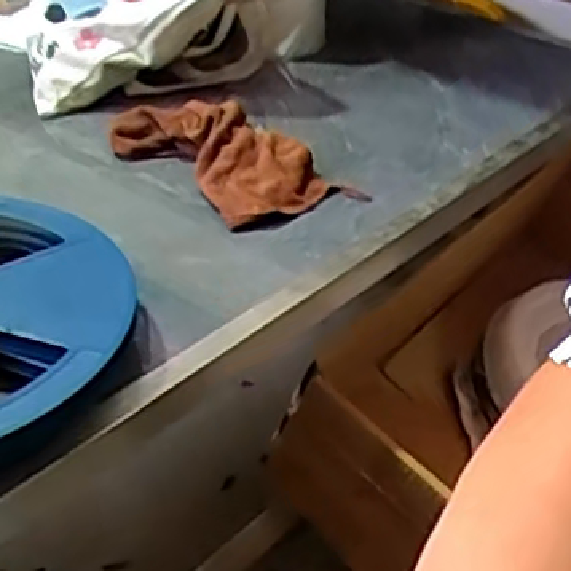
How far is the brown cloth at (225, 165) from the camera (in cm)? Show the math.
Edges: (110, 126), (370, 201)
Physical size ≈ 28.3 cm
Size in pixels = √((370 - 110)² + (201 - 126)²) = 271 px
Focal length ≈ 920 px
Depth = focal length · physical size / size in pixels = 920 · 28.3 / 271 = 96.1 cm
